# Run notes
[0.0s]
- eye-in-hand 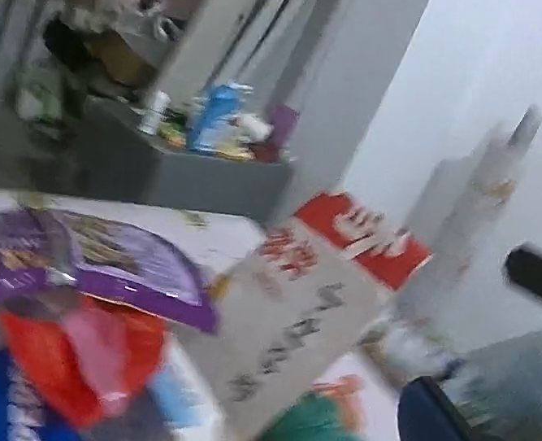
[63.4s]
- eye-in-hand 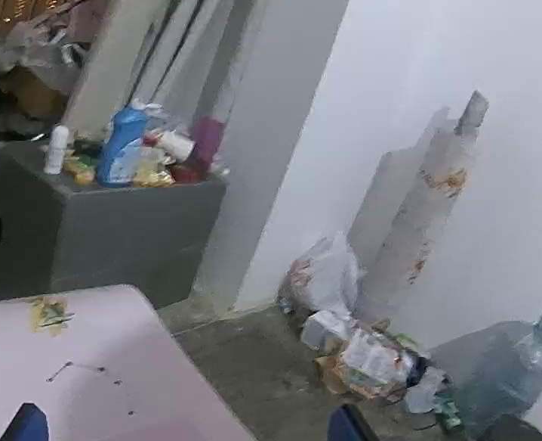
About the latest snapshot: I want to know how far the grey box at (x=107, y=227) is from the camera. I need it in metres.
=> 1.04
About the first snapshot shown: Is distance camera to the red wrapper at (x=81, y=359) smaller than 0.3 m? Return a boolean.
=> True
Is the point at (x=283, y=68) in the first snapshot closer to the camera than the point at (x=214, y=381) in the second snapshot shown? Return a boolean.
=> False
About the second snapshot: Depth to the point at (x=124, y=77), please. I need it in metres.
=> 1.30
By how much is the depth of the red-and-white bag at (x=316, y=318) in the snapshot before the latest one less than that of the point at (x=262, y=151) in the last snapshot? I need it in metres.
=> 1.18
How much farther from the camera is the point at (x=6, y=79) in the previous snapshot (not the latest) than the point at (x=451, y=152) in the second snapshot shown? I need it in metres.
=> 0.72
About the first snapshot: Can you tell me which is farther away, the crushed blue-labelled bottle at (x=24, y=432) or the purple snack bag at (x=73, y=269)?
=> purple snack bag
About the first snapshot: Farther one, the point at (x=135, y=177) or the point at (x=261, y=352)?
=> point at (x=135, y=177)
